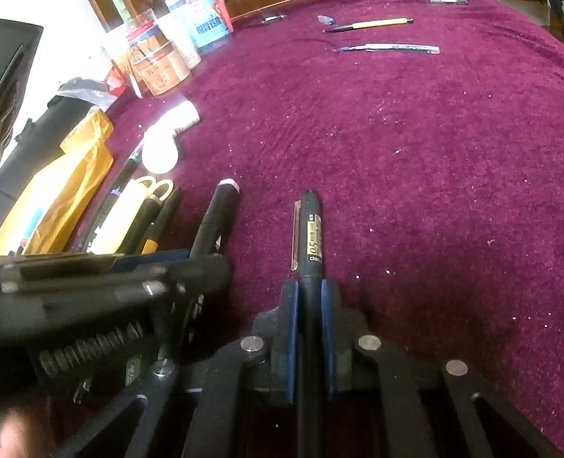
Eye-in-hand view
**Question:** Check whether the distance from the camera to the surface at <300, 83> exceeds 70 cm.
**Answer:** nope

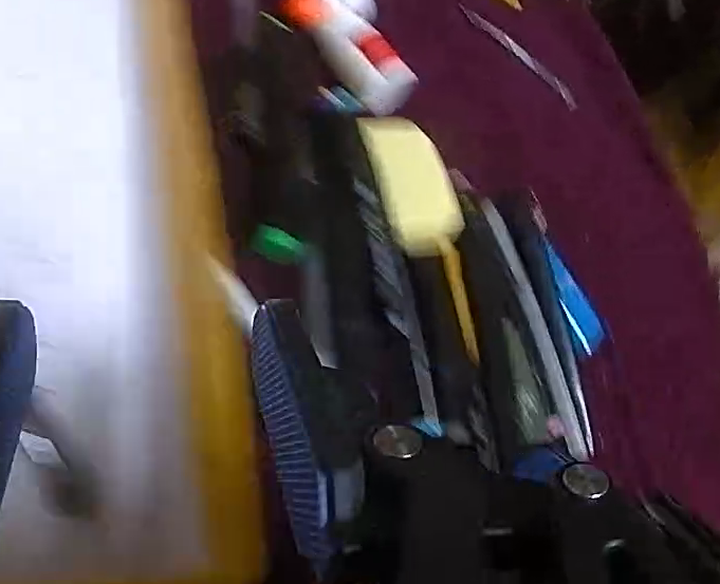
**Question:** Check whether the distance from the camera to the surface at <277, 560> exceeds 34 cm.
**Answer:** nope

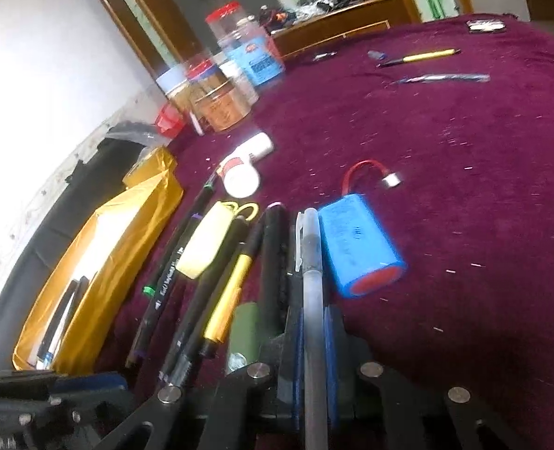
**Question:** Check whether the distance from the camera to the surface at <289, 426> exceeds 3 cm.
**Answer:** yep

